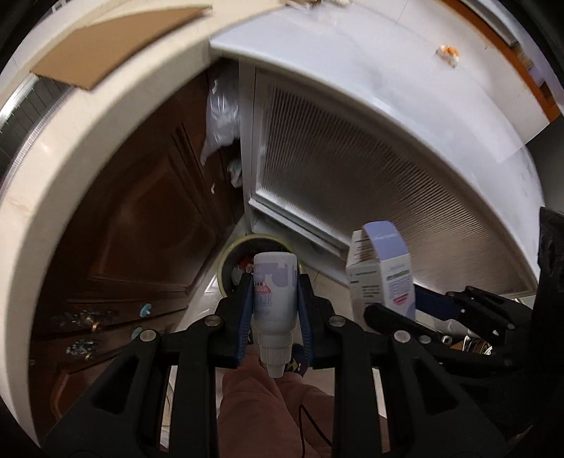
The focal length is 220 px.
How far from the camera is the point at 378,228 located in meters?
0.158

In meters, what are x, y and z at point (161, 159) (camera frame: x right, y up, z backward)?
(-0.148, 0.081, -0.235)

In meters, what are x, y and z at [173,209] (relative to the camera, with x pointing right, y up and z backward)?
(-0.178, 0.023, -0.334)

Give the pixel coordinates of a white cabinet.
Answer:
[388, 176]

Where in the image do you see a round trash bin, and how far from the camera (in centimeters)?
[240, 262], 76.8 centimeters

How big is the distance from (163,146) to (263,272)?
8.05 inches

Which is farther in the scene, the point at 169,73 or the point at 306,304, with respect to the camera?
the point at 169,73

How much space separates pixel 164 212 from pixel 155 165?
10.2cm

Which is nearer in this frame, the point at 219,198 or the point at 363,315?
the point at 363,315

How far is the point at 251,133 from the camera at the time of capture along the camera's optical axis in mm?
280

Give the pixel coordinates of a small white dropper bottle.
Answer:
(273, 299)

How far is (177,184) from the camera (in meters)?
0.304

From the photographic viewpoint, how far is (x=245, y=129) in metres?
0.276

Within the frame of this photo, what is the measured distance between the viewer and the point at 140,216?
0.257m

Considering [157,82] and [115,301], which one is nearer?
[157,82]

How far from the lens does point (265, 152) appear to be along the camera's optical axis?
0.320m

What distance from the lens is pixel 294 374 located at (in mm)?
642

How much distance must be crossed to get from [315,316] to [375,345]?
0.104 ft

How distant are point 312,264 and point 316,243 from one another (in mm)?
322

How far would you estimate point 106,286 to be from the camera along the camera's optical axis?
9.19 inches
